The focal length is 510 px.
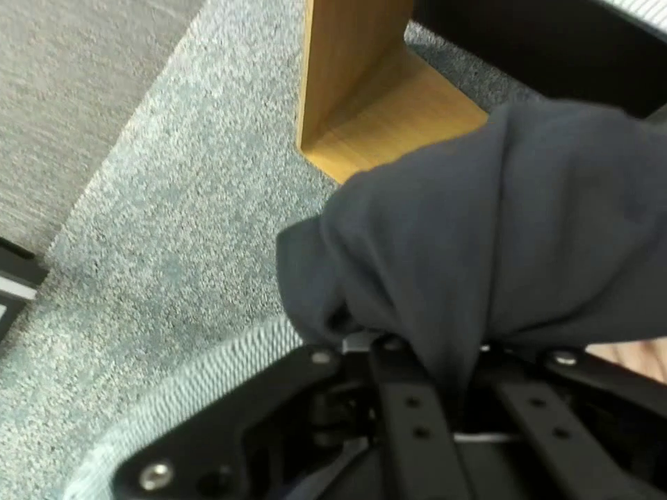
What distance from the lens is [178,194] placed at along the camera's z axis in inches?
37.67

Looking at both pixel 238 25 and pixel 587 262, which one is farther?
pixel 238 25

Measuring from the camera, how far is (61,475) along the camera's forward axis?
2.747ft

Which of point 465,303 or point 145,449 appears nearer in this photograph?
point 145,449

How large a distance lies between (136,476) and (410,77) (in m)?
1.020

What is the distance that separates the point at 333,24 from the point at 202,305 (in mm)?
522

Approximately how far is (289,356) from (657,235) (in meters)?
0.090

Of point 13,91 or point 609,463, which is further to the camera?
point 13,91

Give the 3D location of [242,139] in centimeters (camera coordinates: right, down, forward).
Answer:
(-17.9, -21.7, 99.4)

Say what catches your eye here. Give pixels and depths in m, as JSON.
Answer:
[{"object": "black cloth", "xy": [535, 229], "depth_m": 0.116}]

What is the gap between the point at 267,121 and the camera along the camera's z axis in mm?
1007

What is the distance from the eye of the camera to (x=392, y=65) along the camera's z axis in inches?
39.95

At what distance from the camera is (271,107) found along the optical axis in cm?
101.4

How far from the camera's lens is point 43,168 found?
3.096ft

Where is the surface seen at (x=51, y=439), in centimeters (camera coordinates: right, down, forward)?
(-47.9, 32.2, 84.6)

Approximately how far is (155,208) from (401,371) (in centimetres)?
91.0

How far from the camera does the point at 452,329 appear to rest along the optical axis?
117mm

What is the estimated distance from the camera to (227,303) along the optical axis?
92.6cm
